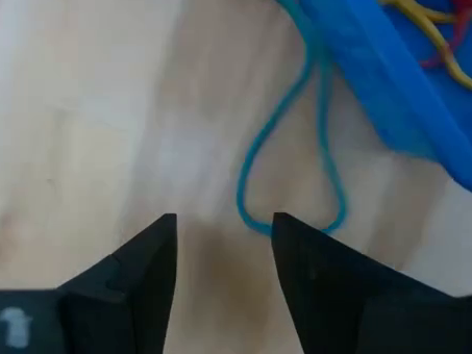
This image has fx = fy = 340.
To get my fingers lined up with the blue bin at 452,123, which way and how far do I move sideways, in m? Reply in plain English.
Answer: Lining my fingers up with the blue bin at 452,123 takes a sideways move of 0.030 m to the right.
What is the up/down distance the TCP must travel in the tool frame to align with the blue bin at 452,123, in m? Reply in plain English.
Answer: To bring the jaws onto the blue bin at 452,123 vertically in the wrist view, the gripper should travel 0.044 m up.
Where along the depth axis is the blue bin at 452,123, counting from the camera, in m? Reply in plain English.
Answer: Looking through the camera, the blue bin at 452,123 is about 0.052 m away.
